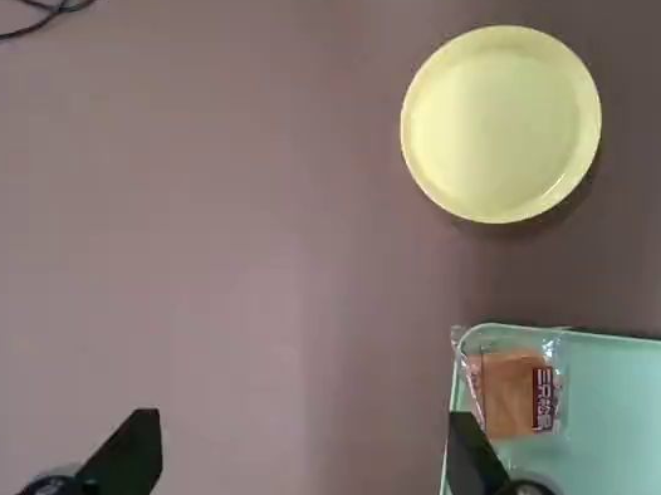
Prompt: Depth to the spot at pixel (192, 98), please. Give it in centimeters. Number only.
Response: 52.8

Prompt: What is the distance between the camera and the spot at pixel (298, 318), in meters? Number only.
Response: 0.524

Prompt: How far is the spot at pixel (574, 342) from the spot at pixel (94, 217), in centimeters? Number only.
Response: 53.2

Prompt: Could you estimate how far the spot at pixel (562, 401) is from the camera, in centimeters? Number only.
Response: 49.0

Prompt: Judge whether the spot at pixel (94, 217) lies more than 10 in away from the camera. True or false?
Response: True.

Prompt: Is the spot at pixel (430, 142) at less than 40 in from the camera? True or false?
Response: True.

